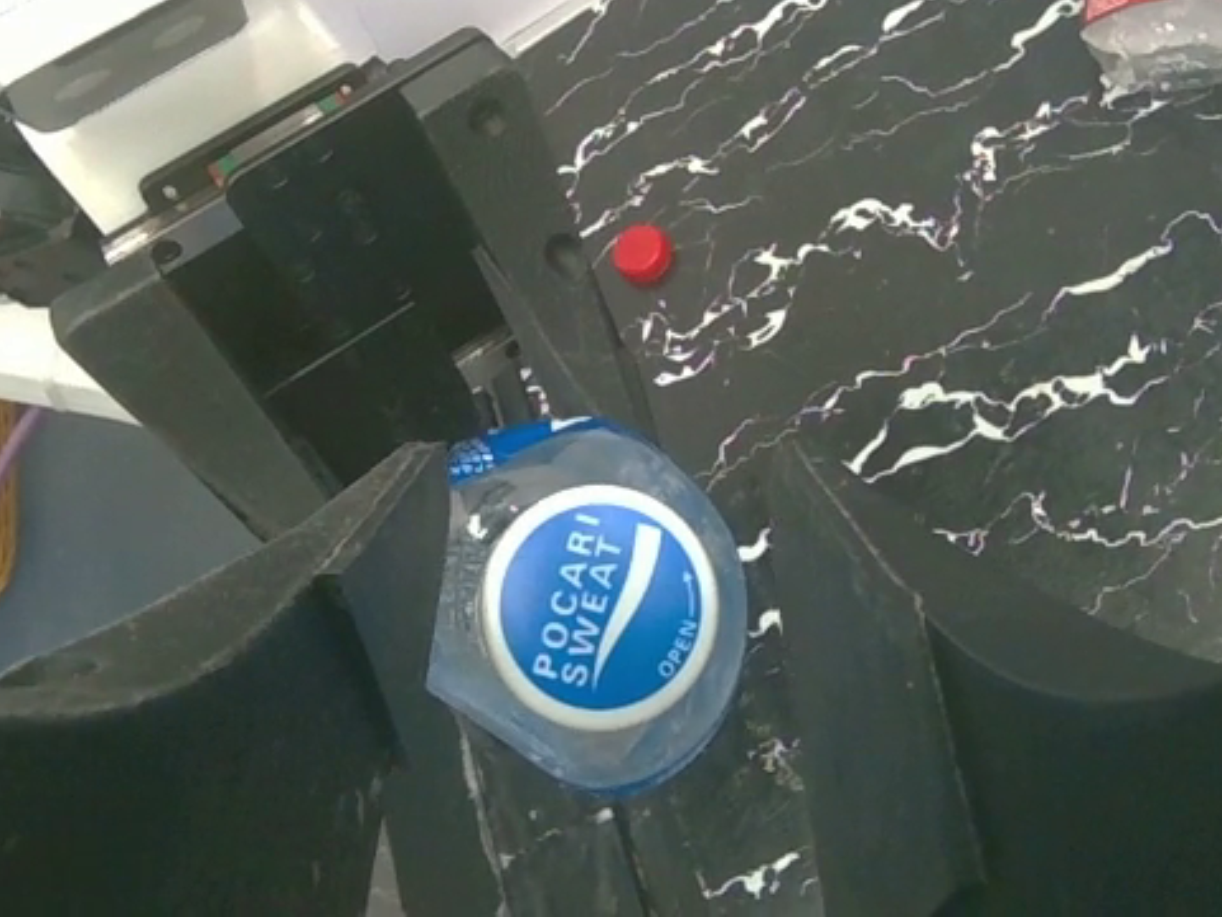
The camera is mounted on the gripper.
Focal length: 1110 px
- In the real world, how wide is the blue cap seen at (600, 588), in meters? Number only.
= 0.029
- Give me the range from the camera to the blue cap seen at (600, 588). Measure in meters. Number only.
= 0.132
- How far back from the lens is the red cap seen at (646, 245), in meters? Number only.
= 0.610
